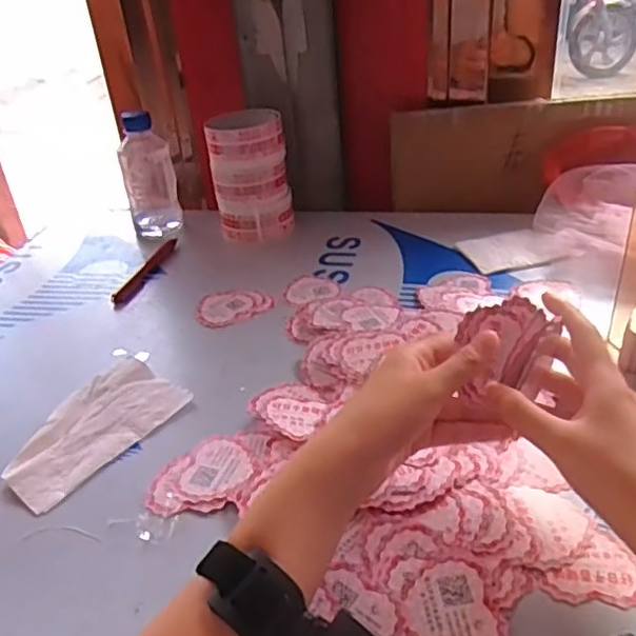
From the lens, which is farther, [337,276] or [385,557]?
[337,276]

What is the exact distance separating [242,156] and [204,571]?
1.625 ft

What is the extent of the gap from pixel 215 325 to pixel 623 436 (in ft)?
1.28

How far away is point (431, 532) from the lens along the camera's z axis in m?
0.40

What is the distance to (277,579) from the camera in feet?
1.03

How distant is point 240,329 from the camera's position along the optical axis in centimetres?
61.7

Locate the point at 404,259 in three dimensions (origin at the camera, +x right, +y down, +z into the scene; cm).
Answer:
(9.3, -6.3, 70.1)

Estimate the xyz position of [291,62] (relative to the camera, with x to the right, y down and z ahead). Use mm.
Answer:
(-31, -298, 761)

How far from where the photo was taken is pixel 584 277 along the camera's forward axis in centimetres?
66.0

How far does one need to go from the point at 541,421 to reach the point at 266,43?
57.8 cm

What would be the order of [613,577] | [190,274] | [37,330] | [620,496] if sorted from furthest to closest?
[190,274], [37,330], [613,577], [620,496]

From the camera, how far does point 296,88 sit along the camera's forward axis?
2.546ft

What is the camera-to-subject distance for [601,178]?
0.73 metres

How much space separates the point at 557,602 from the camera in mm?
363

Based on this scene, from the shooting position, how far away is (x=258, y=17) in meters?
0.74

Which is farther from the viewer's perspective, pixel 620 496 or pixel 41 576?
pixel 41 576

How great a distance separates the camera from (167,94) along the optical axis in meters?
0.90

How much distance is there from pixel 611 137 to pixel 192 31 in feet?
1.84

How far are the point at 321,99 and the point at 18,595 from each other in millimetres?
606

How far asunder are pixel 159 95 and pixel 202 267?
29.6cm

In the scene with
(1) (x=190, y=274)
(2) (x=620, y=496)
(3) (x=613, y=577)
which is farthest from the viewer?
(1) (x=190, y=274)

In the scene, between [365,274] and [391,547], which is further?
[365,274]

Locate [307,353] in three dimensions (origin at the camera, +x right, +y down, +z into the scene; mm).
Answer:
(-9, 30, 558)
